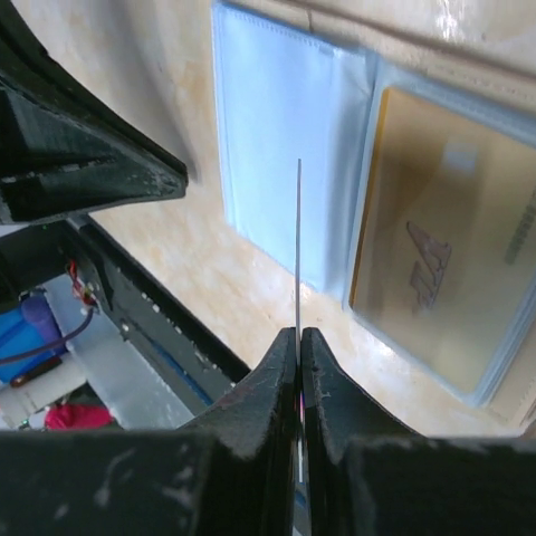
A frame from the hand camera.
In camera coordinates, the gold card has a depth of 5.0 inches.
A grasp on the gold card requires a jaw opening of about 2.1 inches.
